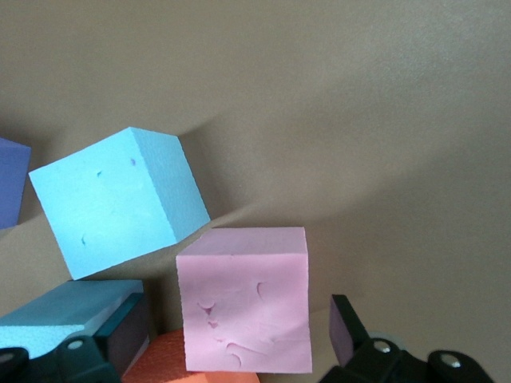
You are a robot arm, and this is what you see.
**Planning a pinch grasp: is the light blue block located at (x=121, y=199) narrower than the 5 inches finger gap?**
Yes

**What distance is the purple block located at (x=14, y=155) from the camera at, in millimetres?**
Roughly 205 millimetres

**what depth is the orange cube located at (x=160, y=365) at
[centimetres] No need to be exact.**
Roughly 18 centimetres

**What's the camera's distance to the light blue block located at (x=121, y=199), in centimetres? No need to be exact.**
Roughly 15 centimetres

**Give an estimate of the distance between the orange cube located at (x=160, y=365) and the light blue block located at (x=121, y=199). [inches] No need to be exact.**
Roughly 4 inches

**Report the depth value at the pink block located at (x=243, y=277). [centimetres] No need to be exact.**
Roughly 15 centimetres

